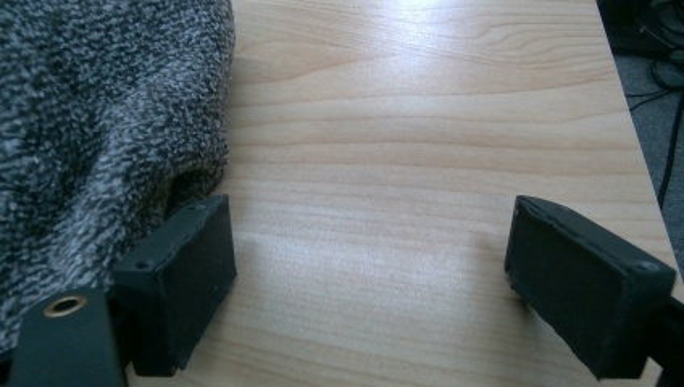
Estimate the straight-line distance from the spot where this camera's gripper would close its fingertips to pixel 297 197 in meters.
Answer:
0.023

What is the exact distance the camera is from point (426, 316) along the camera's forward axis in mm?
95

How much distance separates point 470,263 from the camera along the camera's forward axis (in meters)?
0.102

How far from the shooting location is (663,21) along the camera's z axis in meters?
1.008

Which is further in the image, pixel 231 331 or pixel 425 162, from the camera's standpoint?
pixel 425 162

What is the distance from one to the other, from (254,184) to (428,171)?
5.8cm

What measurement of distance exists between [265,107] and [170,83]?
0.142ft

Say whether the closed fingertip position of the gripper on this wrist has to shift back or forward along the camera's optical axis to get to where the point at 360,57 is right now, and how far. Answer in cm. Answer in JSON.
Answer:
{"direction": "forward", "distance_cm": 3.1}

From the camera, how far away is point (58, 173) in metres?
0.081

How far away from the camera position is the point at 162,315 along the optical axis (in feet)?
0.198

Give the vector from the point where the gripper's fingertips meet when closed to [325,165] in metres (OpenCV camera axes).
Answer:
(-0.014, -0.016, 0.006)

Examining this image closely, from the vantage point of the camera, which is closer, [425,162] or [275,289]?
[275,289]

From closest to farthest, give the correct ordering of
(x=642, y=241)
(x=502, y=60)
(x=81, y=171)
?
1. (x=81, y=171)
2. (x=642, y=241)
3. (x=502, y=60)

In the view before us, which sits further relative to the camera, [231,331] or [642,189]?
[642,189]

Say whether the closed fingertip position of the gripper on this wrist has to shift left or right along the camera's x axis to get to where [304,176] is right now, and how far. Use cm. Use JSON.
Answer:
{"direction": "left", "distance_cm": 2.1}

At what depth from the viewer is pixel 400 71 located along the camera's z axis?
0.140 meters

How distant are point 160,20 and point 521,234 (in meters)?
0.109

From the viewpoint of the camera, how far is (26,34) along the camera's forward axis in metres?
0.091

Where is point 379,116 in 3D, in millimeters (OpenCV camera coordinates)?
(14, -28, 129)

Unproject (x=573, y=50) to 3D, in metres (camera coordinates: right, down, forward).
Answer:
(0.097, -0.059, 0.145)

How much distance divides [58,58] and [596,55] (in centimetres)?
18.7

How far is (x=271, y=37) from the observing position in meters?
0.150

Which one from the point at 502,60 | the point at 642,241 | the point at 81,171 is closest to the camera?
the point at 81,171

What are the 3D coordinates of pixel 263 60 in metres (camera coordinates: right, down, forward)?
(-0.032, -0.054, 0.143)

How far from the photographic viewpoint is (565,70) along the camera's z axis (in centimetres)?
14.0

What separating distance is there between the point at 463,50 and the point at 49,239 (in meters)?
0.151

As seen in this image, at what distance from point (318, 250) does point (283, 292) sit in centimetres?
1.6
